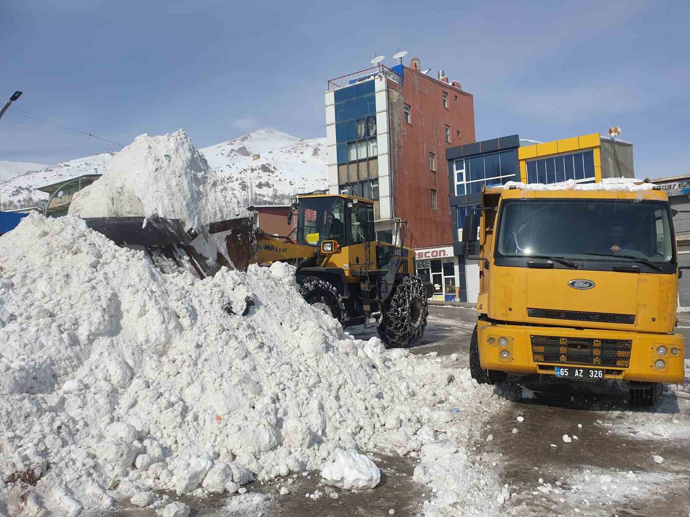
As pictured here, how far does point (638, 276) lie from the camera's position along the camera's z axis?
5625 mm

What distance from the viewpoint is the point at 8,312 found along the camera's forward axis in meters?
4.95

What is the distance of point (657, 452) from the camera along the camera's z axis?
5008 mm

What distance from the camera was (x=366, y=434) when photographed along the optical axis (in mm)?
5203

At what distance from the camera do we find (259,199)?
7238 centimetres

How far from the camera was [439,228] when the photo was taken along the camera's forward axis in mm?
37750

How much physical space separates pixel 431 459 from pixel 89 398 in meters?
2.94

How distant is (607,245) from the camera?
5.85 meters

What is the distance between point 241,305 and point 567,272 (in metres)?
3.63

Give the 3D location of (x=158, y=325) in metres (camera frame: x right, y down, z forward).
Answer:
(-1.84, 0.66, 5.42)

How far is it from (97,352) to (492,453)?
3710 mm

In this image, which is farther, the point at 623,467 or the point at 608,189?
the point at 608,189

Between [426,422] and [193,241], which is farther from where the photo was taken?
[193,241]

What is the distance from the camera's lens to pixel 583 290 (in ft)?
18.7

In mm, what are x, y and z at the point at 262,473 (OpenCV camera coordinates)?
(-650, 1701, 4340)

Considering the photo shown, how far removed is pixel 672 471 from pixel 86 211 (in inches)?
275

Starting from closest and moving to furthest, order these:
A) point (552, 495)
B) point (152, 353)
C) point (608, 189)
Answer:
point (552, 495)
point (152, 353)
point (608, 189)

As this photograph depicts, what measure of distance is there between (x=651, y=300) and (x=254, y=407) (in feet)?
13.5

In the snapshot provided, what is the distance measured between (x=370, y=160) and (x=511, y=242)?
28903 millimetres

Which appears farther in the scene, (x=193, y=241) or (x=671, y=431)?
(x=193, y=241)

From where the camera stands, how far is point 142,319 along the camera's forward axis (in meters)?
5.41

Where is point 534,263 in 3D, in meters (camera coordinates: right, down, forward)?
(2.01, 0.05, 5.80)

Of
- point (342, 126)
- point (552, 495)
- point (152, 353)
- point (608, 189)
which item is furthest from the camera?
point (342, 126)
